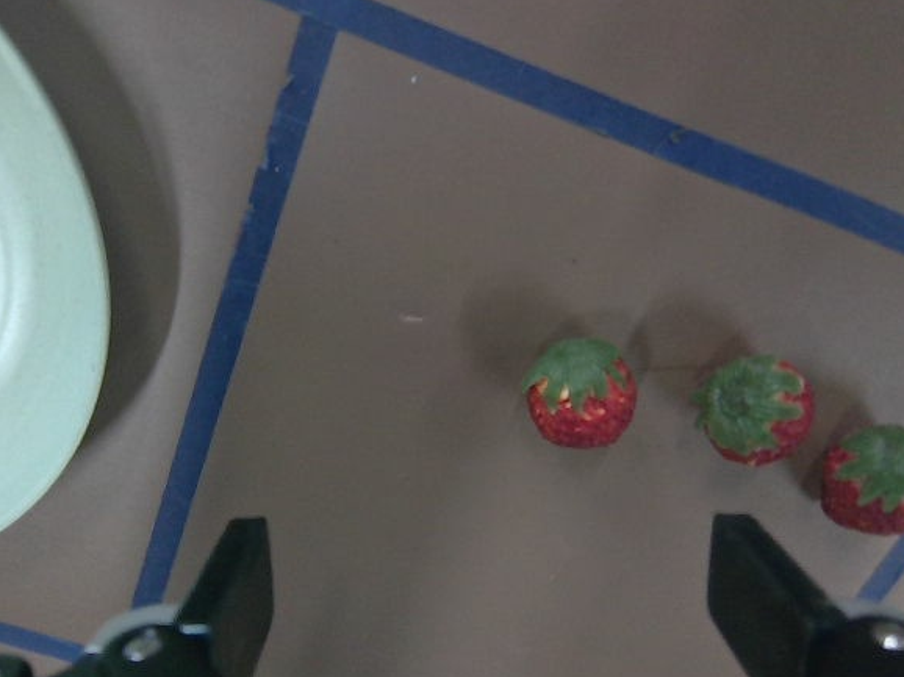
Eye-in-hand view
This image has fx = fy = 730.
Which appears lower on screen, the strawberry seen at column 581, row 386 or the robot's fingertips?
In the frame, the robot's fingertips appear lower than the strawberry seen at column 581, row 386.

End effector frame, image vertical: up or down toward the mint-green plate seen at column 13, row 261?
Move up in the image.

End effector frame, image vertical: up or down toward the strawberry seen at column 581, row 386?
Move up in the image.

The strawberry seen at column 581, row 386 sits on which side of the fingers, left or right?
Pretty sure it's right.

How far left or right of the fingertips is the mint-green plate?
Should be 129 mm left.

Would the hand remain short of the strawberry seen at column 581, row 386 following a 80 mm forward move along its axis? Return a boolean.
false

